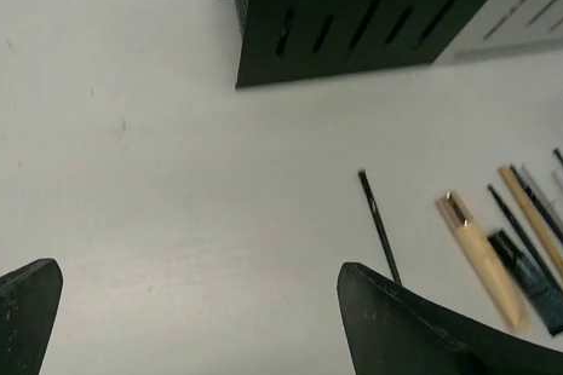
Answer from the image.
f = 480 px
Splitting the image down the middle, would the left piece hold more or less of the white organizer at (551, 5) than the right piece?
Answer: less
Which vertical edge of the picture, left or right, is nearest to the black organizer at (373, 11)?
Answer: right
